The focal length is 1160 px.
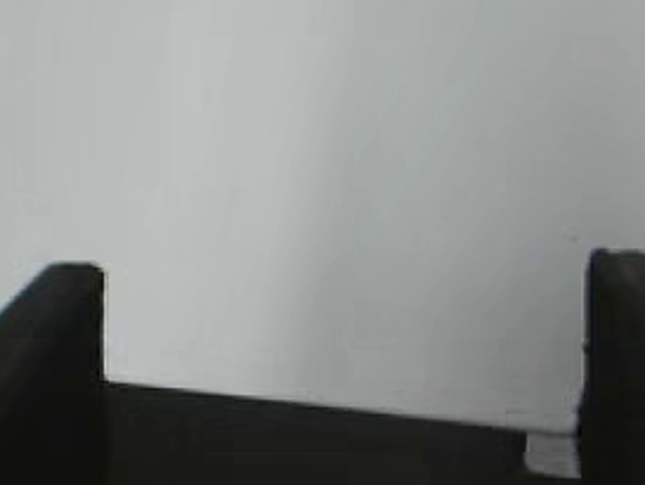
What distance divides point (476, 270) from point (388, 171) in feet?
0.116

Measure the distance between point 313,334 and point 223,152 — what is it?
5.5cm

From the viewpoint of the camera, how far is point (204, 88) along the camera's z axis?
1.045 feet

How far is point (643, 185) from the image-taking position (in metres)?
0.310

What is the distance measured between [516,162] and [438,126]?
0.023 metres

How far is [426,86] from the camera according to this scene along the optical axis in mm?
317

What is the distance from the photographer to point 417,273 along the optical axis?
30.7 cm

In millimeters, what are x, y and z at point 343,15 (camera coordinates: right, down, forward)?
(6, -64, 321)

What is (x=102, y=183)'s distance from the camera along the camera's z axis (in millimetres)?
314

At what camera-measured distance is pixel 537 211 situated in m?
0.309

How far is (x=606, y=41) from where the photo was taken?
318 mm

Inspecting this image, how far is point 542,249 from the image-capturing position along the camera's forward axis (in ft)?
1.008

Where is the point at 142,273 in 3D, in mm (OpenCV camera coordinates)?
(-47, 8, 309)

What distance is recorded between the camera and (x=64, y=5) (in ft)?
1.063

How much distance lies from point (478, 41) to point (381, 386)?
0.098 m

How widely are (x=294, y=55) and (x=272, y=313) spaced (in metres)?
0.071

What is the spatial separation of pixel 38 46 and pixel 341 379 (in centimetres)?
12.4

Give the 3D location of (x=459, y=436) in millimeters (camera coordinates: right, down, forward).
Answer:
(35, 49, 305)
